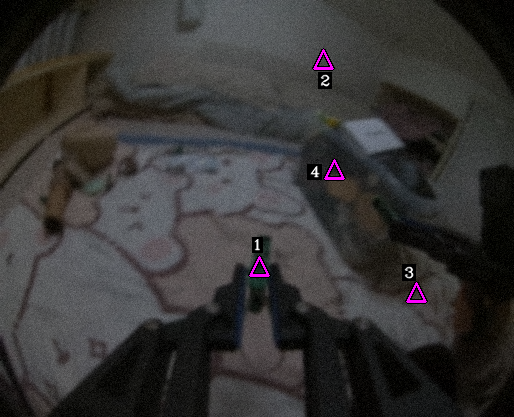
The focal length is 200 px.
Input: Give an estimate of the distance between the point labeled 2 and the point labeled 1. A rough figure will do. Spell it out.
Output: one hundred fifty centimetres
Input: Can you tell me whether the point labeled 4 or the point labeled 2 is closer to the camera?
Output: the point labeled 4
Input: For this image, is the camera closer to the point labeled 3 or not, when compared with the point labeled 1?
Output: no
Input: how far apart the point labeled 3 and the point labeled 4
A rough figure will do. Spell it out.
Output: thirty-four centimetres
